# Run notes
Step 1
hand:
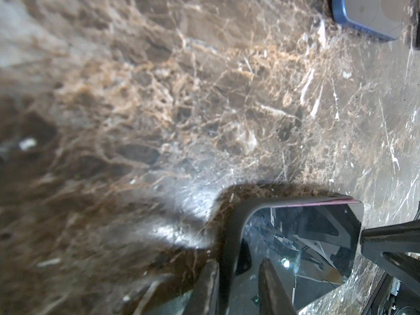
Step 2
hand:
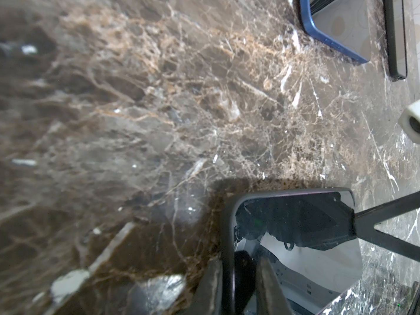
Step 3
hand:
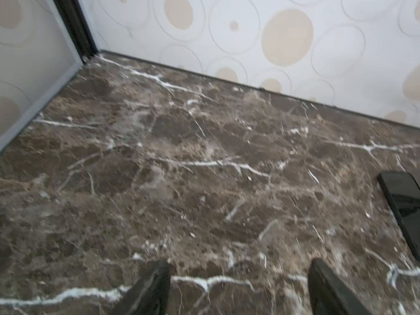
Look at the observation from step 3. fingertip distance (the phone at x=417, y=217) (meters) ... 0.40
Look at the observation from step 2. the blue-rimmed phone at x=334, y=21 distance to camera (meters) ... 0.19
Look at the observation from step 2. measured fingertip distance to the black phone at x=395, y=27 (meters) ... 0.41
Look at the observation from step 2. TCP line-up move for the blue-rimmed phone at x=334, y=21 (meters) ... right 0.10; up 0.11
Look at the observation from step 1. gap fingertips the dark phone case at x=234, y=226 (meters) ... 0.02
